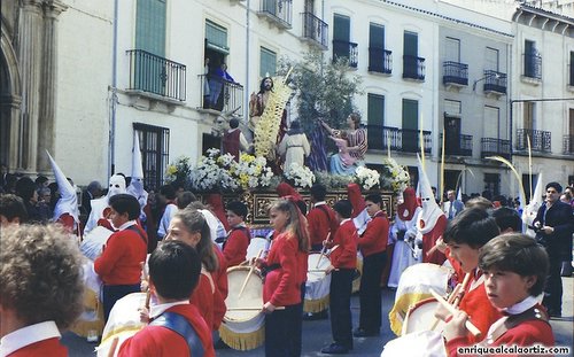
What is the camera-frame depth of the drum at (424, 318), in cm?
421.1
